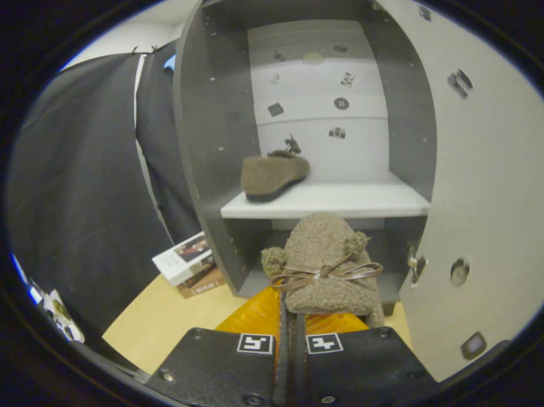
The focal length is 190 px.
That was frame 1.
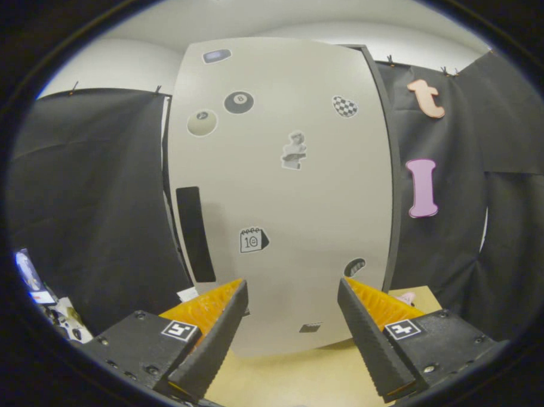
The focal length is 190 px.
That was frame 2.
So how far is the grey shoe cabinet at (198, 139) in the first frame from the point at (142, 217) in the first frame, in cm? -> 77
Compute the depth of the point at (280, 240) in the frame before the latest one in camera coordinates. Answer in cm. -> 54
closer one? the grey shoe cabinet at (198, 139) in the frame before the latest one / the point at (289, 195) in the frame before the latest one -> grey shoe cabinet at (198, 139) in the frame before the latest one
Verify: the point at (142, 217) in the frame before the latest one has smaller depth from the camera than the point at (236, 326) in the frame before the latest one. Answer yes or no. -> No.
